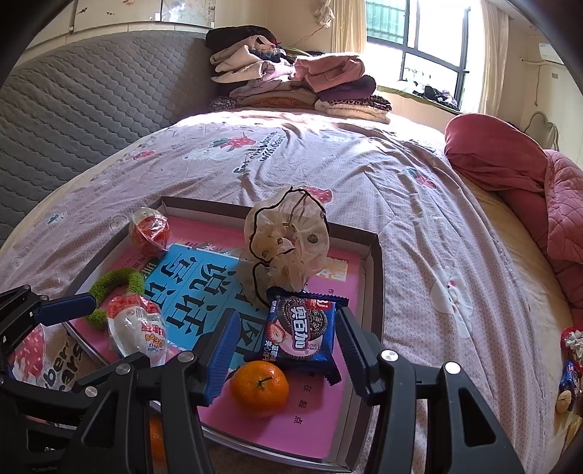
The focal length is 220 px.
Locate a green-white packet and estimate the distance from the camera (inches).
Green-white packet not found
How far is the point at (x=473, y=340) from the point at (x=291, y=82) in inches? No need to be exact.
50 in
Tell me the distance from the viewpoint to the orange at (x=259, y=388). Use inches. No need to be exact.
5 in
